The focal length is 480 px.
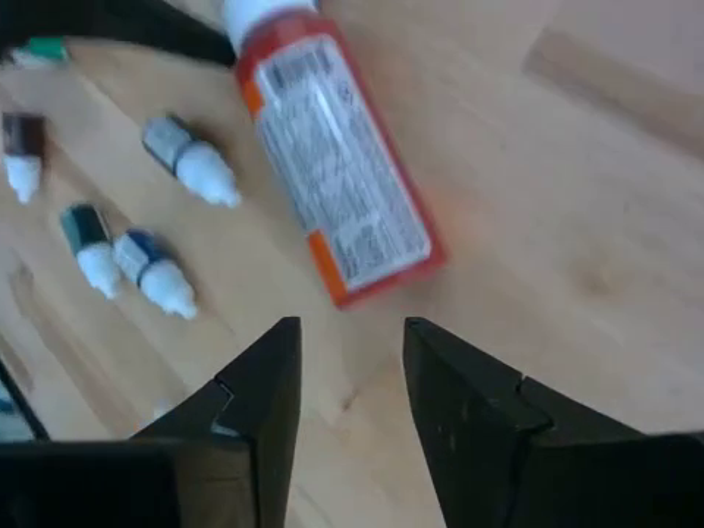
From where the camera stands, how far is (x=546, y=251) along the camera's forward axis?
127 millimetres

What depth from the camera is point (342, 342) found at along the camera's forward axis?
0.166 meters

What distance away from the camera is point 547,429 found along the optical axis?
6.3cm

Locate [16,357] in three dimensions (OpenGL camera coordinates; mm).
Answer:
(-236, -66, -317)

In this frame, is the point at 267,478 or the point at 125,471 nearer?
the point at 125,471

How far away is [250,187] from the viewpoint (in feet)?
0.581

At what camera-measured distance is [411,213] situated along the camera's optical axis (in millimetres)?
120

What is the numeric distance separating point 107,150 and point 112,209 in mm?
28

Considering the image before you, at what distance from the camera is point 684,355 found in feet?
0.377

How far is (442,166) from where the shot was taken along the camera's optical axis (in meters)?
0.138

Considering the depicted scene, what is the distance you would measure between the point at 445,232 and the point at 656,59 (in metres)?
0.062

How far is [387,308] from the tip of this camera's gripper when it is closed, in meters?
0.045

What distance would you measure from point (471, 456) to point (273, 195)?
11.9 cm

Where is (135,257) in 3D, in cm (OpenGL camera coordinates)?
(-9.2, 0.3, -19.6)

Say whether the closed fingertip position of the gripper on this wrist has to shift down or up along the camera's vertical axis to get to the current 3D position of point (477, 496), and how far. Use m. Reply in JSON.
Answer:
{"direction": "down", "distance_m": 0.019}

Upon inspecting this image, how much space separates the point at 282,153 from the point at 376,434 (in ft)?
0.326

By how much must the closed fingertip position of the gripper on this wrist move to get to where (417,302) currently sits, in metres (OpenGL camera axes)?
(0.018, 0.006, -0.039)

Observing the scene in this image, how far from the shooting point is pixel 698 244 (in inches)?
4.35

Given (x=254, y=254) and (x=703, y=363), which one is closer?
(x=703, y=363)

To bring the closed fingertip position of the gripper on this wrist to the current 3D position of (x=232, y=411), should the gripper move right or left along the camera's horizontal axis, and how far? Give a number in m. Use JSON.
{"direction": "left", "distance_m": 0.018}

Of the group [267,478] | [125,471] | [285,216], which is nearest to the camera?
[125,471]

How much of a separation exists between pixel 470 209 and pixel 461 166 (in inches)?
0.47

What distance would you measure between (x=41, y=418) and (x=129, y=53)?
0.828ft

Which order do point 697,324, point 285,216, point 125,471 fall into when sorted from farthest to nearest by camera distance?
point 285,216 > point 697,324 > point 125,471

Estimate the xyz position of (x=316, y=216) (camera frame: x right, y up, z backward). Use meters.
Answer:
(-0.009, 0.012, -0.122)

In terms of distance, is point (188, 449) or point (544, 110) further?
point (544, 110)

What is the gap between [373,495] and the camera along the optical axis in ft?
0.554
